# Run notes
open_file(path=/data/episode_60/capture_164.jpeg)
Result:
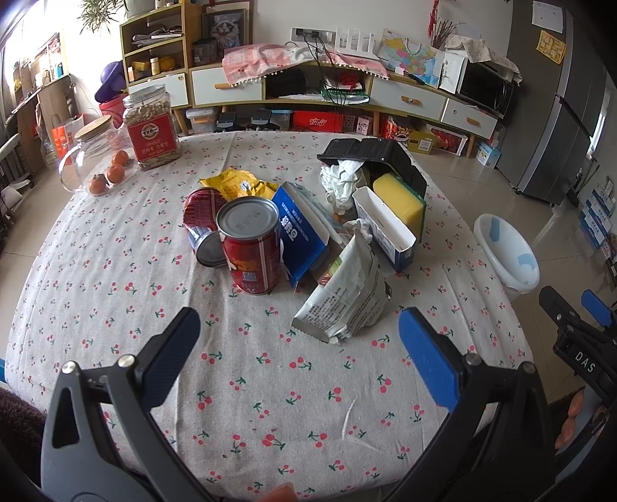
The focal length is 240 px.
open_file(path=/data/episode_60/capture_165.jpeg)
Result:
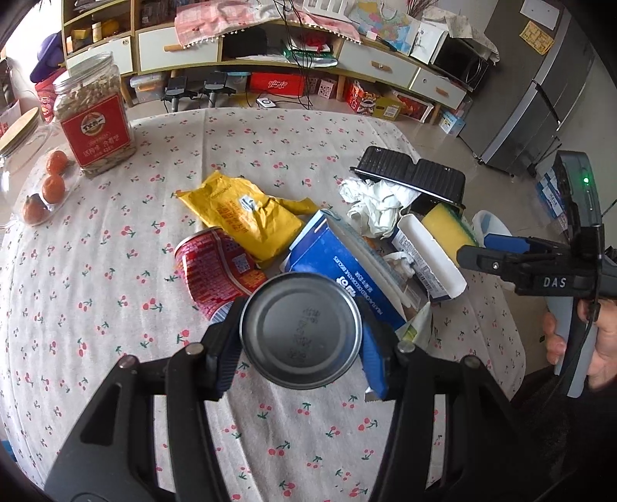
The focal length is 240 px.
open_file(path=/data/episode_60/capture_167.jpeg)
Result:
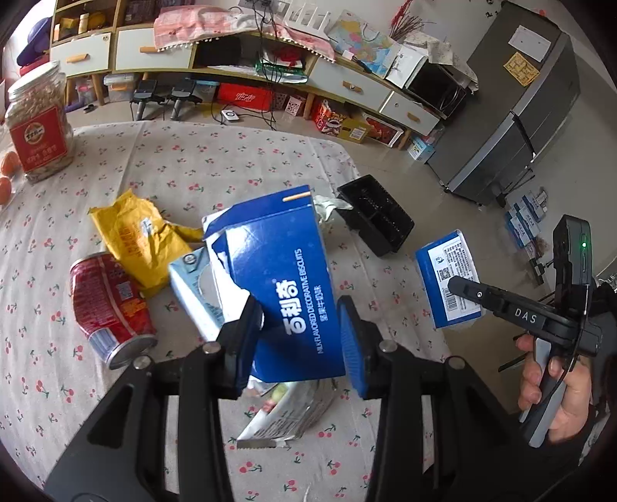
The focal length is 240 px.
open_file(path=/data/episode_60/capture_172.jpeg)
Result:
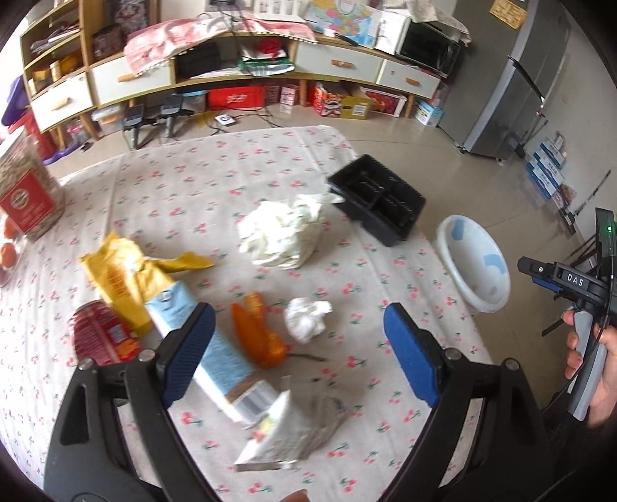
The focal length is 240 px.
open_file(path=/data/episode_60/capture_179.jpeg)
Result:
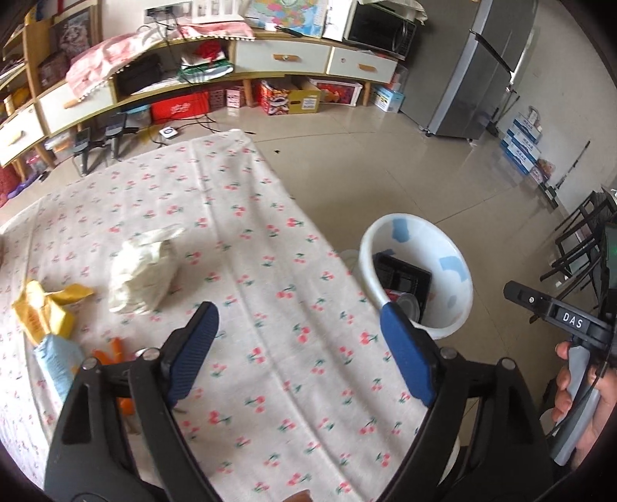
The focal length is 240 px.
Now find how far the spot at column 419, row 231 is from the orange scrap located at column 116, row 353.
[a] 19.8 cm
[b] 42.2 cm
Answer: b
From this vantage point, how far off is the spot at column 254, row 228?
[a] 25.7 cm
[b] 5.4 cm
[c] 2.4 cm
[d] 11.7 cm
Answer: a
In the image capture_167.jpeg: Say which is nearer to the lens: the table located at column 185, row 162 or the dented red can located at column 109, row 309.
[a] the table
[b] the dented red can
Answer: b
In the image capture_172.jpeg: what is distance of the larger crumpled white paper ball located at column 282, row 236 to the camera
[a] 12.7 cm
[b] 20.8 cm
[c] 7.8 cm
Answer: b
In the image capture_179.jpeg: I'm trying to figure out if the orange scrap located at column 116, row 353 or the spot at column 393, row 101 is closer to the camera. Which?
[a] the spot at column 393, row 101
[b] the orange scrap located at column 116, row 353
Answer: b
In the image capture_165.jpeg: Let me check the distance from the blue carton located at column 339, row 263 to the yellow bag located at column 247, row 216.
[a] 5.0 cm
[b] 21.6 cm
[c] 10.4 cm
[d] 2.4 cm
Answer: c
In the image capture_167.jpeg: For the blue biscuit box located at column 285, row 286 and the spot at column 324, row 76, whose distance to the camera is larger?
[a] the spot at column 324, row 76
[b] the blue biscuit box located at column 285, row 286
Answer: a
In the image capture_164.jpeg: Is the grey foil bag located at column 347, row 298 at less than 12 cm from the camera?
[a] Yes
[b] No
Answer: b
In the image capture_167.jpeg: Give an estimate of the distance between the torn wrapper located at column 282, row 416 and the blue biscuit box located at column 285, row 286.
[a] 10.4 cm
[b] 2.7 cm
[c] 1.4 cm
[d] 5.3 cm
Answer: a
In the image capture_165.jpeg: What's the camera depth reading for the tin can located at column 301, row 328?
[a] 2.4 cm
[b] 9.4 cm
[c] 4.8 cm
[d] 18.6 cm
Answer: b
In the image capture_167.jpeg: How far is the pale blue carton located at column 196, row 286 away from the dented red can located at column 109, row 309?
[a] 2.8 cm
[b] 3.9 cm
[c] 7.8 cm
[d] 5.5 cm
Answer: c
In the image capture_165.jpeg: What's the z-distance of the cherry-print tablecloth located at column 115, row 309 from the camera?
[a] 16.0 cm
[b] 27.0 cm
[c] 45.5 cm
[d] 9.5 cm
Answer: a
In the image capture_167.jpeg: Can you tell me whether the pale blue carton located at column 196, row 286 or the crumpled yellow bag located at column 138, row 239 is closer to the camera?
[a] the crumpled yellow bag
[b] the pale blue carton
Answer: b
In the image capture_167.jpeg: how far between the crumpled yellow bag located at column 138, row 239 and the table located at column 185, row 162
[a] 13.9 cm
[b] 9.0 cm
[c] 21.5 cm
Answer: a
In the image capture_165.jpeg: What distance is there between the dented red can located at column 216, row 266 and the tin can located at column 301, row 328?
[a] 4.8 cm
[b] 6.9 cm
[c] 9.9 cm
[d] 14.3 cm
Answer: c
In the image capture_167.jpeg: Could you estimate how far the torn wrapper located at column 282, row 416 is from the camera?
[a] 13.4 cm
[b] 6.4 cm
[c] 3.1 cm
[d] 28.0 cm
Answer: a
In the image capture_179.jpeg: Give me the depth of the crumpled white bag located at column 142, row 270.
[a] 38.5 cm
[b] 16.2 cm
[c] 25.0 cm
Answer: b
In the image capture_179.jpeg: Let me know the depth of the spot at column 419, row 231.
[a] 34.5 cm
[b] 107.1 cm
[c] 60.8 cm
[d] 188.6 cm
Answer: a
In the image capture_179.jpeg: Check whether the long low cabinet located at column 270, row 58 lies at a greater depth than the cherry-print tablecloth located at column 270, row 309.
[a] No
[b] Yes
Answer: b
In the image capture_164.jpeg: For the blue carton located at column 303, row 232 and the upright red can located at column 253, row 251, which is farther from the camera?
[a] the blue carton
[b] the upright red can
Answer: a
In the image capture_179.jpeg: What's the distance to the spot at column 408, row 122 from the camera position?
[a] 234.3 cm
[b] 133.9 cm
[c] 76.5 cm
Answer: b
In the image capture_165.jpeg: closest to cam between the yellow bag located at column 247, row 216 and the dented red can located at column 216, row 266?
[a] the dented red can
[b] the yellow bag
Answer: a
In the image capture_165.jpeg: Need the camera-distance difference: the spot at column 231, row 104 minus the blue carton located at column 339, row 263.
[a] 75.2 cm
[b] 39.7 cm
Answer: a
